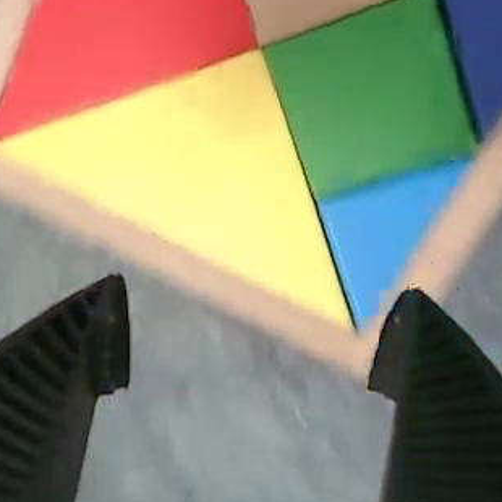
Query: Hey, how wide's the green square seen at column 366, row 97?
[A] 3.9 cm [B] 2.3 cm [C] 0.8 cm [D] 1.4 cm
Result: [A]
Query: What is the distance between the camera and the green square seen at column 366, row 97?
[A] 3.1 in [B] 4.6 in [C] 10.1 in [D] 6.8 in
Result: [D]
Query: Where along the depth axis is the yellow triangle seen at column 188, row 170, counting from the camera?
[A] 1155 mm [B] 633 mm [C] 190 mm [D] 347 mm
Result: [C]
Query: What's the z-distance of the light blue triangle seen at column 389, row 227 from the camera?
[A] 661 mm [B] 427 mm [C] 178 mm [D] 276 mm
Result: [C]
